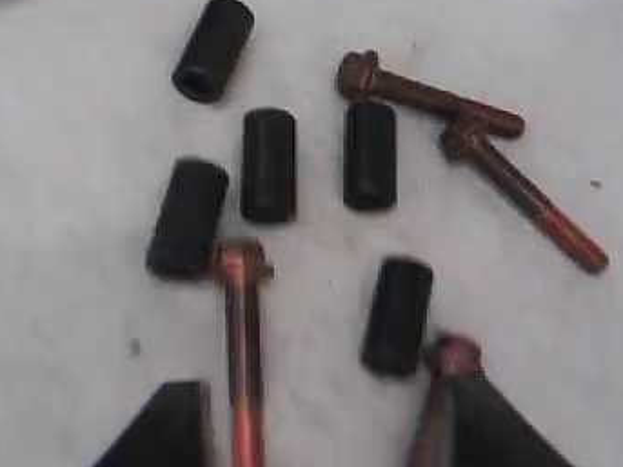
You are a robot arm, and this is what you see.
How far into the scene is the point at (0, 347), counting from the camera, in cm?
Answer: 24 centimetres or so.
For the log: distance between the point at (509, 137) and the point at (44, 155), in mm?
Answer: Best guess: 159 millimetres.
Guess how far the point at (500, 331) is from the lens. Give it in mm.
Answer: 294 millimetres or so.
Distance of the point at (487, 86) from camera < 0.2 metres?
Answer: no
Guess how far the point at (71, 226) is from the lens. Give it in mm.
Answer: 258 millimetres, roughly.
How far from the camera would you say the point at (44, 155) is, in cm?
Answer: It's 26 centimetres away.
